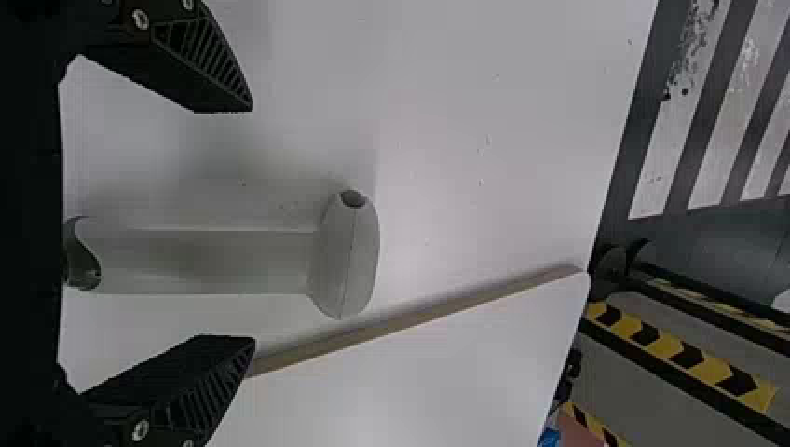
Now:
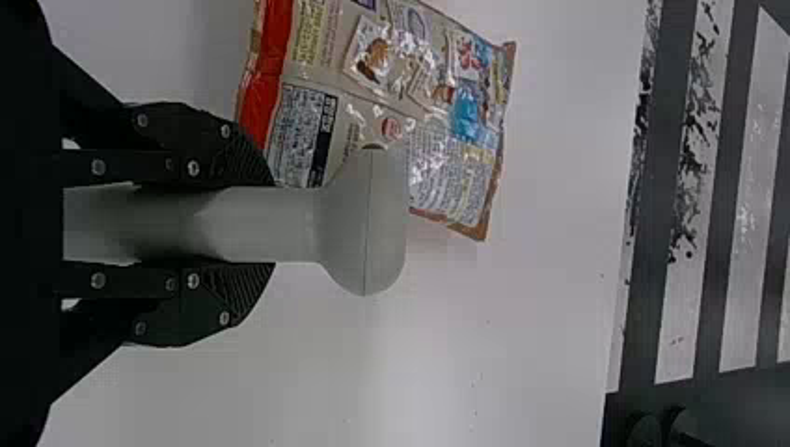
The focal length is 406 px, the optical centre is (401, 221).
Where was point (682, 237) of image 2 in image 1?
[682, 72]
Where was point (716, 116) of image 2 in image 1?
out of view
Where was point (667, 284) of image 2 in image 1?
[657, 123]
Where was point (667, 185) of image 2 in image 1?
[681, 8]
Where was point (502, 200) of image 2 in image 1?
out of view
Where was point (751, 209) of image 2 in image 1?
[759, 43]
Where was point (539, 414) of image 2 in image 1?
[545, 193]
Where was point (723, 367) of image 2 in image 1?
[691, 205]
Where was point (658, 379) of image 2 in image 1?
[632, 214]
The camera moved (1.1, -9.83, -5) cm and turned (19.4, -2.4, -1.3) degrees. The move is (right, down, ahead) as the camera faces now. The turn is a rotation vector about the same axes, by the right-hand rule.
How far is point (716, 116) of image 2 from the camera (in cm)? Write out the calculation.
Same point in image 1: out of view, so can't triangulate
Depth ≈ 223.9 cm
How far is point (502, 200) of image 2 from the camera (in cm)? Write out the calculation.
Same point in image 1: out of view, so can't triangulate
Depth ≈ 39.5 cm
